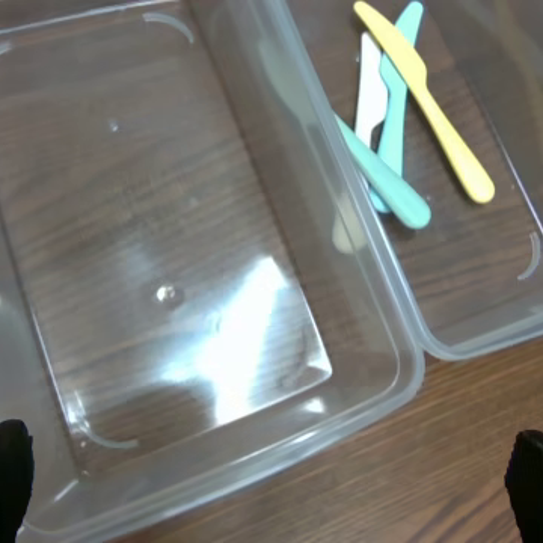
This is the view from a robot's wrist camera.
gripper nearer the yellow knife vs the light blue utensil handle seen at (403, 201): The light blue utensil handle
